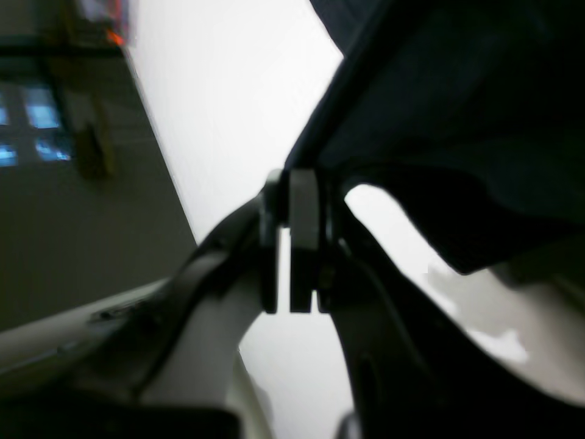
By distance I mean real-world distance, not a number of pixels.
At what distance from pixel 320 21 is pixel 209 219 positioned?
0.333 metres

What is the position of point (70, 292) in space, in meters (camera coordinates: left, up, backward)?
(1.102, -0.363, -1.652)

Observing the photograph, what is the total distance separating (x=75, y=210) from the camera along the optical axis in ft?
5.840

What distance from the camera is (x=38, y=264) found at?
1641 mm

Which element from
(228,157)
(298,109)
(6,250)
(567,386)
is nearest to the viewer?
(567,386)

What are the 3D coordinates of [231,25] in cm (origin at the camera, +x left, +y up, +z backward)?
(5.5, 17.8, -30.6)

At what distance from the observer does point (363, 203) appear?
213 mm

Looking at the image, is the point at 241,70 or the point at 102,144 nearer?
the point at 241,70

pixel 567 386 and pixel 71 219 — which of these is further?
pixel 71 219

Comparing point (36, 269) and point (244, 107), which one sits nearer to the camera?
point (244, 107)

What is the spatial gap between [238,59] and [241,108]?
0.143ft

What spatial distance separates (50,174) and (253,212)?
218.2cm

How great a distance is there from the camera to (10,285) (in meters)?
1.583

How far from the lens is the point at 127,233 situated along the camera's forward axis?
1810 millimetres

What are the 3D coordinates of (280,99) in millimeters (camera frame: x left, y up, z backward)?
(10, 97, -268)

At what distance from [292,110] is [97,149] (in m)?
2.062

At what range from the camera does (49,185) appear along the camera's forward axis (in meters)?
1.798

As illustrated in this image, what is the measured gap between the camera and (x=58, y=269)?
165.9cm

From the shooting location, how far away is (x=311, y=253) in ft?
0.296

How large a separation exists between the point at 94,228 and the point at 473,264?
6.522 ft

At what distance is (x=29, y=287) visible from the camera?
63.19 inches

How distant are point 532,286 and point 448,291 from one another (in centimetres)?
4.3

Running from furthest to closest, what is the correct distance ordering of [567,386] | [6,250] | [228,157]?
[6,250]
[228,157]
[567,386]
